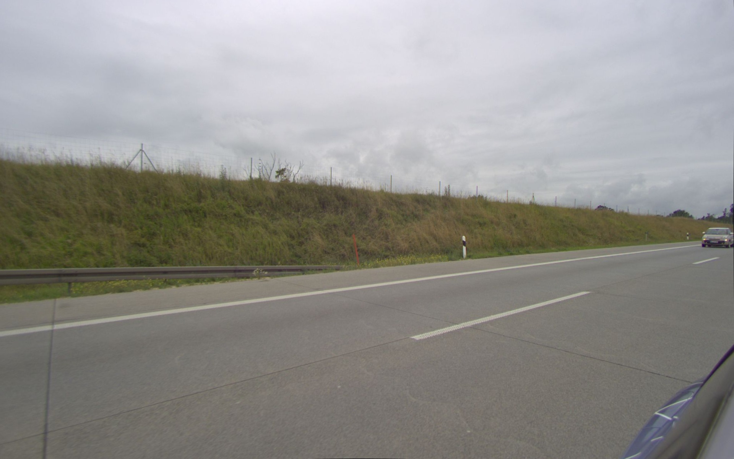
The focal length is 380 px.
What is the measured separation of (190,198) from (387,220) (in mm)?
10293

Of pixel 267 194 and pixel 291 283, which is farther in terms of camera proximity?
pixel 267 194

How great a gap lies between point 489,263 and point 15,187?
17112 millimetres

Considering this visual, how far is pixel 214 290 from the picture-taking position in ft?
28.9

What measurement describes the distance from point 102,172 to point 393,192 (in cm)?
1660

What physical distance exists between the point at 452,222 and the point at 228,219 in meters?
14.9

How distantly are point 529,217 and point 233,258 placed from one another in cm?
2714

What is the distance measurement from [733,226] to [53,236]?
4571cm

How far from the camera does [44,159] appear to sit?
14.2 metres

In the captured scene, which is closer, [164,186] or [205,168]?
[164,186]

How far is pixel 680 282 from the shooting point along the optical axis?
33.9 ft

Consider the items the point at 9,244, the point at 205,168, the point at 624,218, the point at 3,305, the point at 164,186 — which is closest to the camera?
the point at 3,305

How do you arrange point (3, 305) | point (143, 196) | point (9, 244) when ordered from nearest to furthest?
point (3, 305)
point (9, 244)
point (143, 196)

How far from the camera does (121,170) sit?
15.7 m

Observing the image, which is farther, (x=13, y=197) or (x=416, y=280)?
(x=13, y=197)

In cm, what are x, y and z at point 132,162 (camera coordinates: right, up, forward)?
(-996, 261, 1646)

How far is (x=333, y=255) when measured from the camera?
681 inches

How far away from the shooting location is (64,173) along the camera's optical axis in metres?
14.3

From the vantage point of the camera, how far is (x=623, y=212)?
54.6 metres

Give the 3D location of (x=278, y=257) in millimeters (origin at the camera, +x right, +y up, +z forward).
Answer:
(-3406, -1253, 15461)

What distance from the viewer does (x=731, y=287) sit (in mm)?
9488

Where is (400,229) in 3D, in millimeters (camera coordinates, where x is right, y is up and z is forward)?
(2197, -244, 21481)

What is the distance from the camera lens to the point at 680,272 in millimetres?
12526
